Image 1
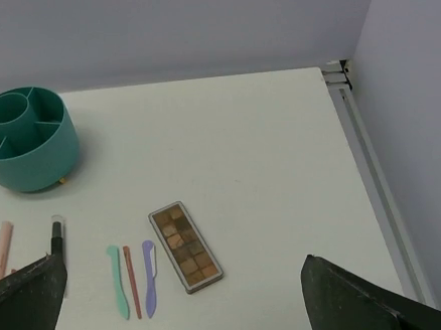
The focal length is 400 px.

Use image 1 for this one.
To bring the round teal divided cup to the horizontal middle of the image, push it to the right.
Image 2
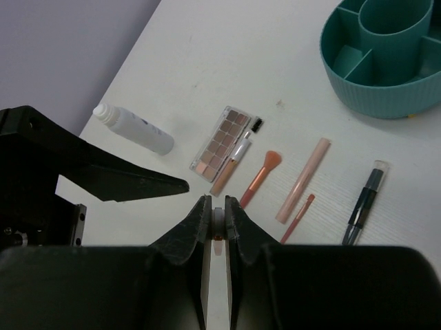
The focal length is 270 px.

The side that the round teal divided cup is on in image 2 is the right.
